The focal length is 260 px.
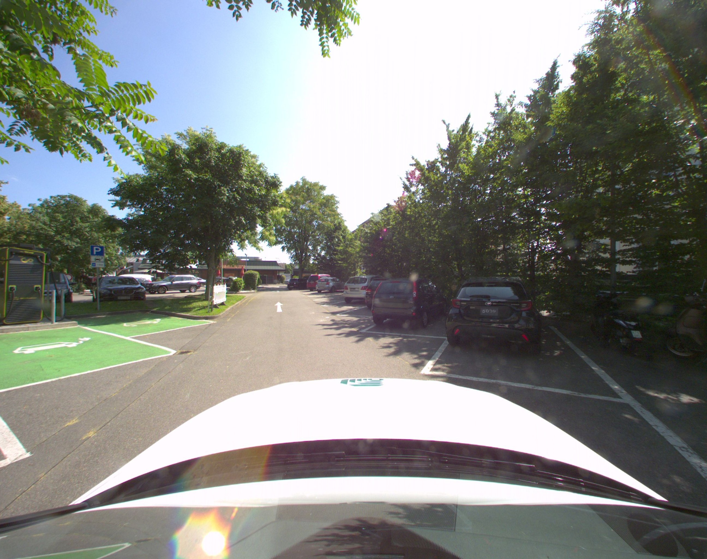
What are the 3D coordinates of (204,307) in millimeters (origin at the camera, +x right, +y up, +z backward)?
(-6997, -1339, -12066)

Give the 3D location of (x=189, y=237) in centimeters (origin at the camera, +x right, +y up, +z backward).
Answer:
(-840, 196, -1312)

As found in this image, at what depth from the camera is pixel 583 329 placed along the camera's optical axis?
693cm

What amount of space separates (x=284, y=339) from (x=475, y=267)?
25.6 feet

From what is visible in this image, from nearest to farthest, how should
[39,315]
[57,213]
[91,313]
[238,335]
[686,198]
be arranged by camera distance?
[686,198], [238,335], [39,315], [91,313], [57,213]

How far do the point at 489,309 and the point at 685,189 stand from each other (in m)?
3.93

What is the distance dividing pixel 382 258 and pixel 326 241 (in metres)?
20.5

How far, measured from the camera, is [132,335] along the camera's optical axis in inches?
295

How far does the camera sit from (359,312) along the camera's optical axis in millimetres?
11496

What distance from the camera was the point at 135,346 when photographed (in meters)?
6.32

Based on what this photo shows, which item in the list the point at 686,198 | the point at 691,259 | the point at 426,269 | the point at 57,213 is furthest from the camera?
the point at 57,213

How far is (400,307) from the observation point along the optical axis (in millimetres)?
7603

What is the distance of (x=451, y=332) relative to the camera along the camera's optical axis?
550 cm

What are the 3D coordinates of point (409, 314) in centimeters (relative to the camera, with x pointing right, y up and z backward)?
(145, -101, -745)

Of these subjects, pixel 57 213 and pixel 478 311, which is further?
pixel 57 213

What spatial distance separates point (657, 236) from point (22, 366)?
486 inches

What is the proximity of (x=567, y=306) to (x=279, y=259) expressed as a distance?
61.5 m

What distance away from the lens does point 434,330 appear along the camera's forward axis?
7383 mm

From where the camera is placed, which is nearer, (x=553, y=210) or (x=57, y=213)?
(x=553, y=210)

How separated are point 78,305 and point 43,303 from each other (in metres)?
4.11

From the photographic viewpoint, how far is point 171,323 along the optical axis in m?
9.40

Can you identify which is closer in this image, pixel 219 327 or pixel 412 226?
pixel 219 327

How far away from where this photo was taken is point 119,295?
12981 mm
